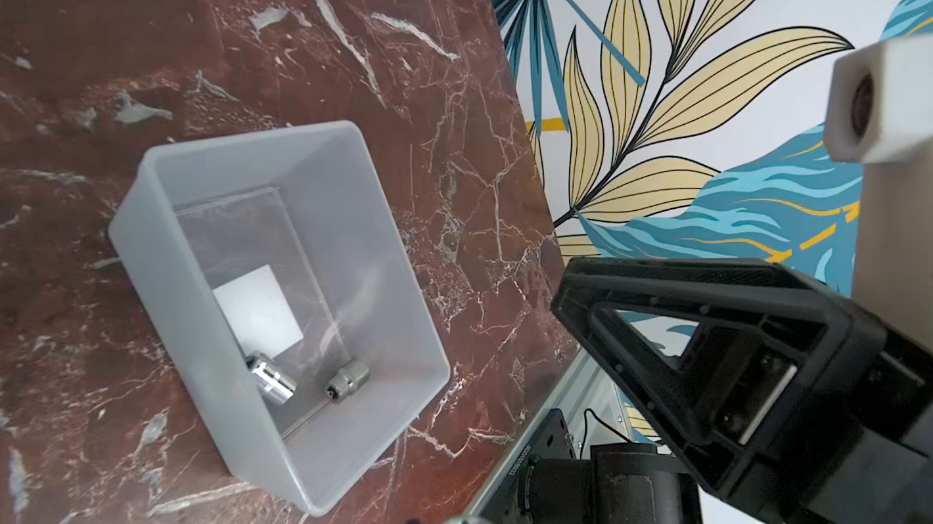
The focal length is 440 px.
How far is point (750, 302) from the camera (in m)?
0.13
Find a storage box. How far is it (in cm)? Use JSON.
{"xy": [239, 203], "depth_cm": 24.8}
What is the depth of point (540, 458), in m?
0.44
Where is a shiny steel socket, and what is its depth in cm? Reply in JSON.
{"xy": [278, 387], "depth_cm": 23.0}
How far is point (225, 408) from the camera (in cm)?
19.0
